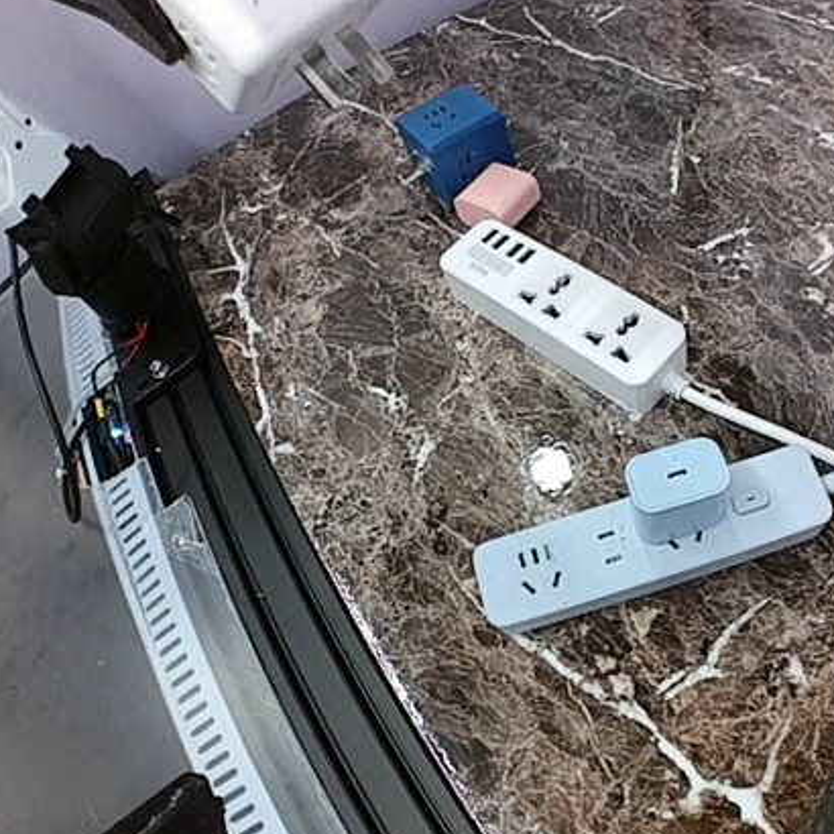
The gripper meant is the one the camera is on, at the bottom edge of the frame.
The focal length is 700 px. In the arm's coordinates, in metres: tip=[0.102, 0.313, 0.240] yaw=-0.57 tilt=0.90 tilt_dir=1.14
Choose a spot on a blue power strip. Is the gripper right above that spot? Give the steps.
Blue power strip: pixel (566, 568)
Spot straight below the gripper: (606, 796)
Gap right in the picture ≈ -0.014 m
Gap up in the picture ≈ 0.106 m
Picture right, in the arm's axes = (cos(yaw), sin(yaw)) = (cos(-0.57), sin(-0.57)) = (0.842, -0.540)
Picture up, in the arm's axes = (-sin(yaw), cos(yaw)) = (0.540, 0.842)
Move = gap right × picture right + gap up × picture up = -0.014 × (0.842, -0.540) + 0.106 × (0.540, 0.842) = (0.045, 0.097) m
Goal = tip + move = (0.102, 0.313) + (0.045, 0.097) = (0.147, 0.410) m
Length of the move = √(0.045² + 0.097²) = 0.107 m
Lined up (within 0.02 m)? 0.107 ≥ 0.02, so no
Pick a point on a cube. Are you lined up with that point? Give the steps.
Cube: pixel (458, 135)
Spot straight below the gripper: (606, 796)
Gap right in the picture ≈ -0.071 m
Gap up in the picture ≈ 0.395 m
Picture right, in the arm's axes = (cos(yaw), sin(yaw)) = (cos(-0.57), sin(-0.57)) = (0.842, -0.540)
Picture up, in the arm's axes = (-sin(yaw), cos(yaw)) = (0.540, 0.842)
Move = gap right × picture right + gap up × picture up = -0.071 × (0.842, -0.540) + 0.395 × (0.540, 0.842) = (0.154, 0.371) m
Goal = tip + move = (0.102, 0.313) + (0.154, 0.371) = (0.256, 0.684) m
Length of the move = √(0.154² + 0.371²) = 0.402 m
Lined up (within 0.02 m)? 0.402 ≥ 0.02, so no
